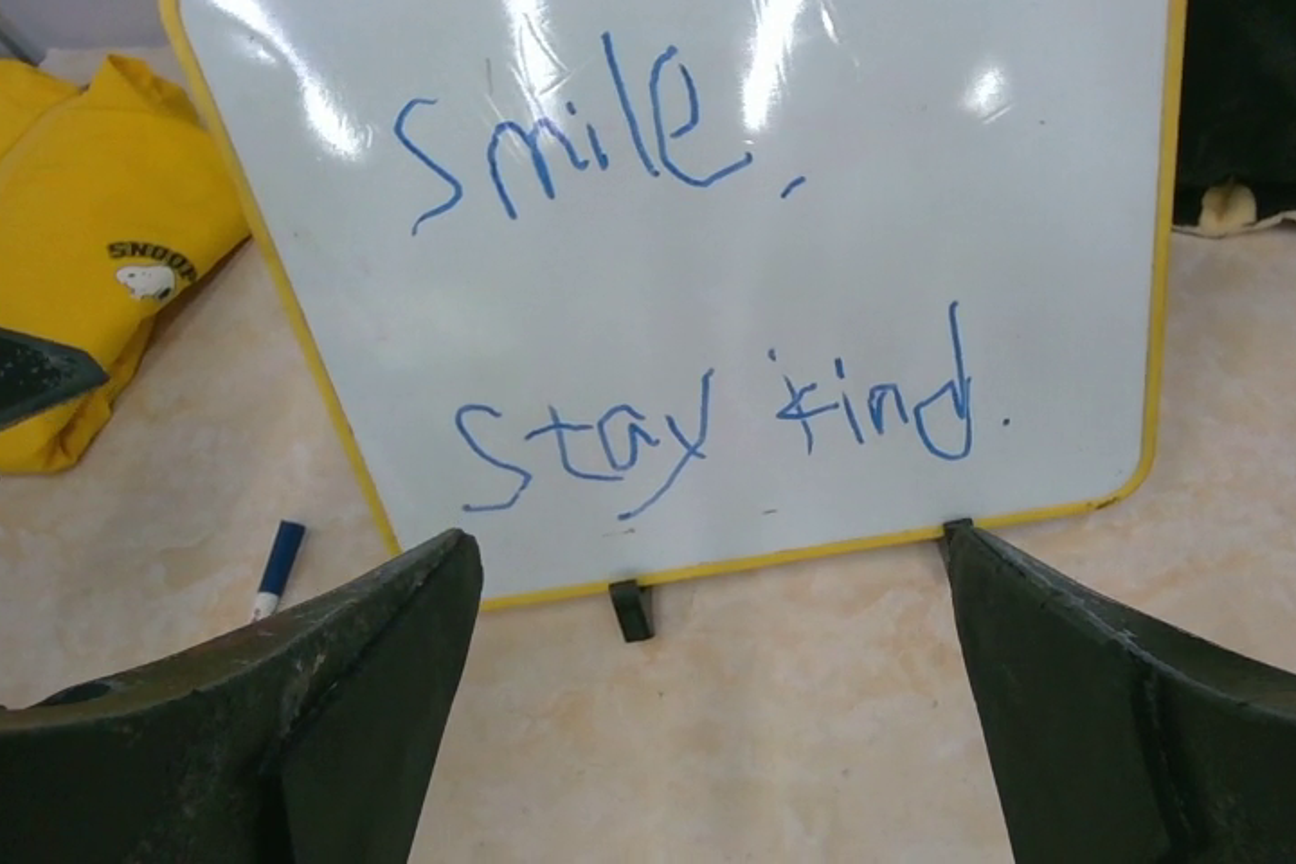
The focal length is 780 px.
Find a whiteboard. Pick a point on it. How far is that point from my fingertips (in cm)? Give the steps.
Where the fingertips would meet: at (715, 544), depth ≈ 14.9 cm
Whiteboard: at (1053, 216), depth ≈ 30.1 cm
Ahead = object depth - fingertip depth = 30.1 - 14.9 = 15.2 cm
Right of the fingertips ≈ 12.7 cm
Down from the fingertips ≈ -10.6 cm
Total distance = sqrt(ahead^2 + right^2 + down^2) = sqrt(15.2^2 + 12.7^2 + (-10.6)^2) = 22.5 cm
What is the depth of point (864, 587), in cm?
38.1
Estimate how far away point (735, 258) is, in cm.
30.4
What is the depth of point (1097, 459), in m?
0.348
